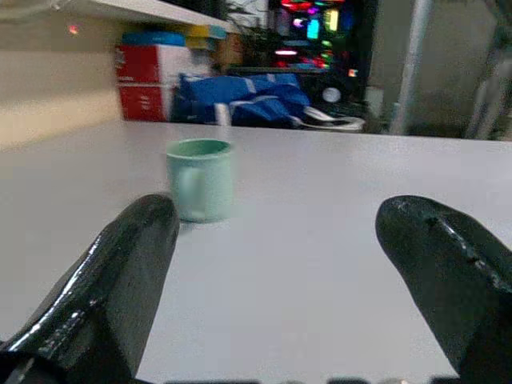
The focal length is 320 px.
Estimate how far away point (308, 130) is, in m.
0.87
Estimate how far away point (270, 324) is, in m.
0.23
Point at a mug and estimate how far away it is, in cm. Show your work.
Position in the image: (198, 162)
Opposite edges: (169, 181), (231, 179)
Size in pixels = √((231 - 169)² + (181 - 179)²) = 62 px
Physical size ≈ 6.9 cm
Depth = focal length × physical size / size in pixels = 320 × 6.9 / 62 = 35.6 cm
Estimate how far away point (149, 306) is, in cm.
7.8
